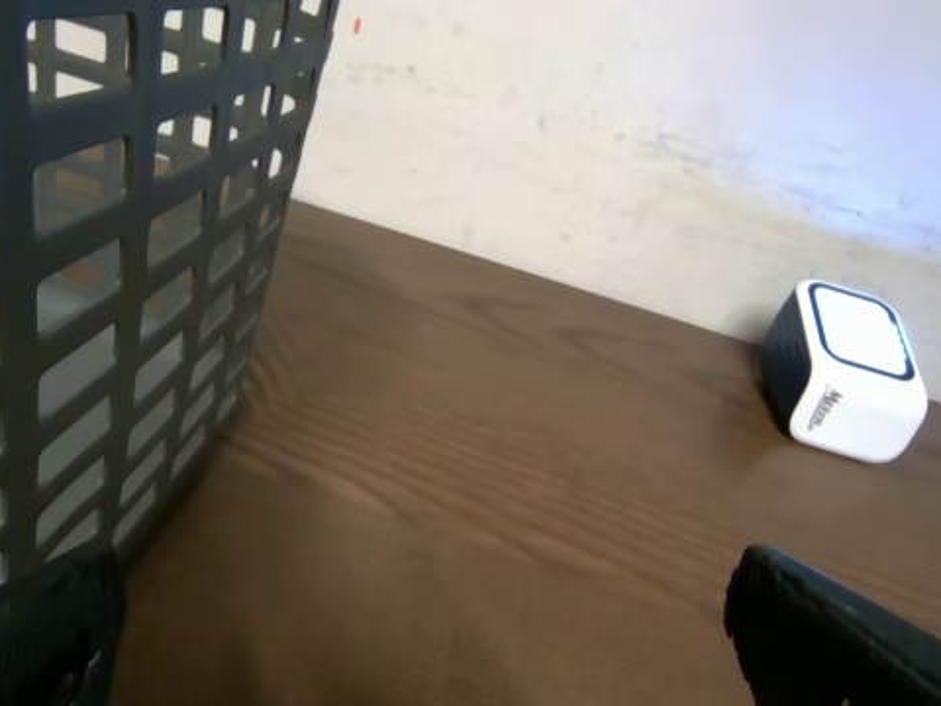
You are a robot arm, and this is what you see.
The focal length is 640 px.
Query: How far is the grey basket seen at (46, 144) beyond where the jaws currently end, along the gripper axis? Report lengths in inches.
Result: Roughly 1.6 in.
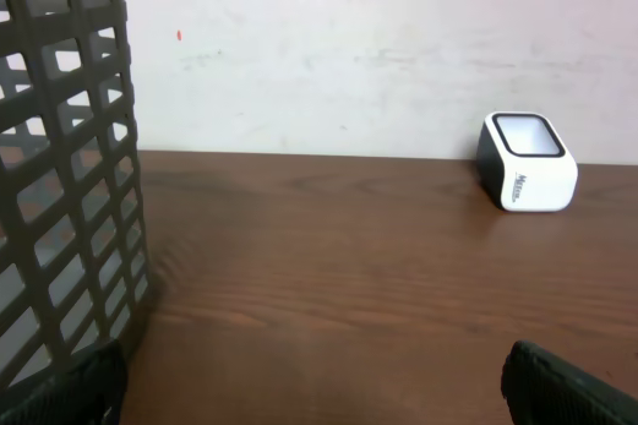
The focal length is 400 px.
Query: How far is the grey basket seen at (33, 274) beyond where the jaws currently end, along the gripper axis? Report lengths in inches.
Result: Roughly 2.6 in.
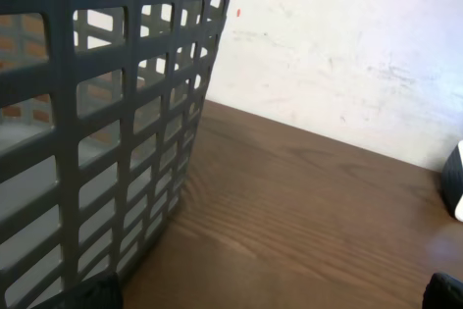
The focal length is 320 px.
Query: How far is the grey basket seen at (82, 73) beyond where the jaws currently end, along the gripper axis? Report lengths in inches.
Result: Roughly 1.6 in.
